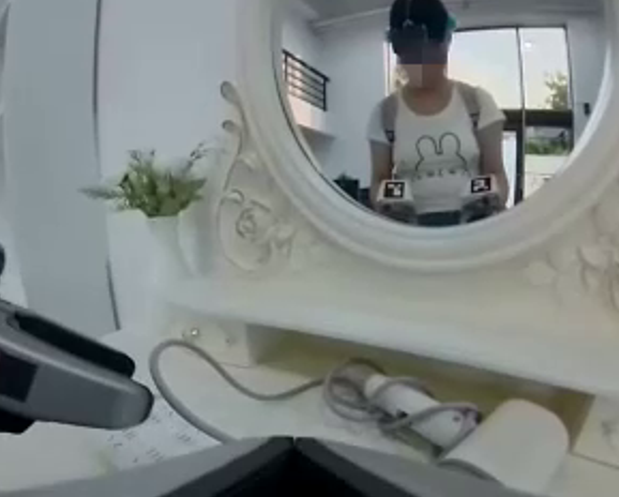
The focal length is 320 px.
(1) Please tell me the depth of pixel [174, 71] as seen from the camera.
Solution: ~23.2 in
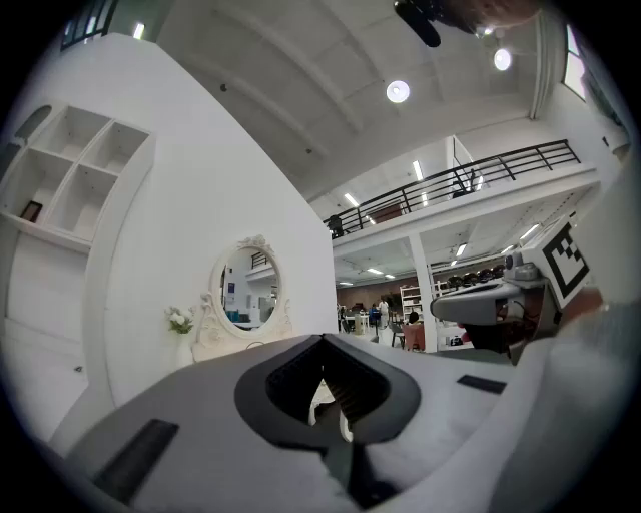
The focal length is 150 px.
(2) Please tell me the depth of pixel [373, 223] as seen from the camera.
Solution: ~150.5 in
